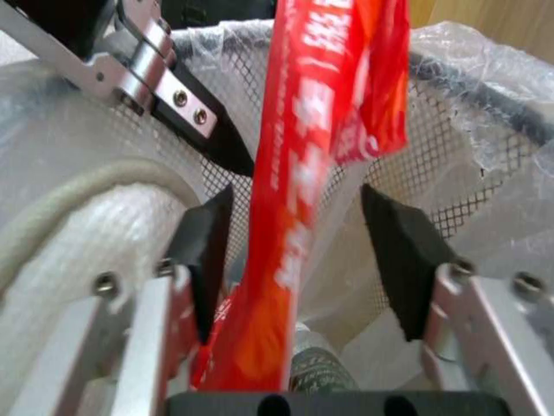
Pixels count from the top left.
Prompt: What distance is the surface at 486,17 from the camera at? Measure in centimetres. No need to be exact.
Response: 22 centimetres.

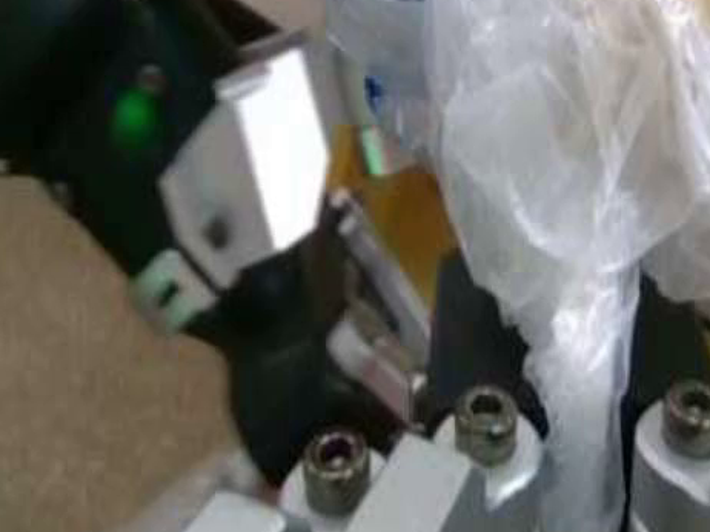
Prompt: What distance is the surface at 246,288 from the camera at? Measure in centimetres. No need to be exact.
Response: 14 centimetres.

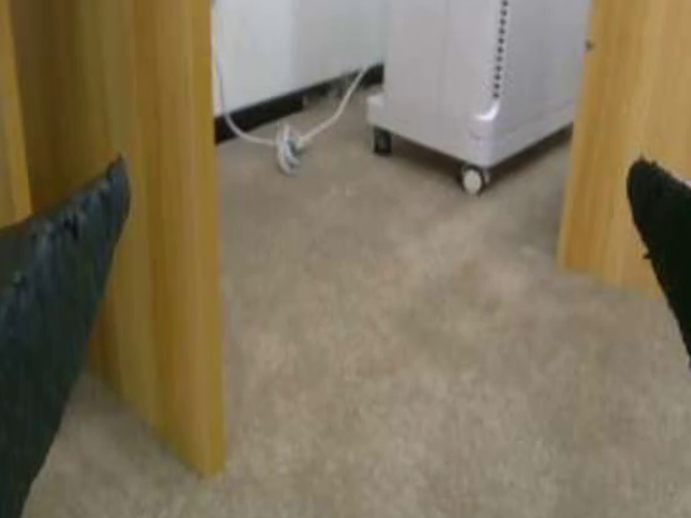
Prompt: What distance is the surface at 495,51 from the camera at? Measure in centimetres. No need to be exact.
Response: 113 centimetres.

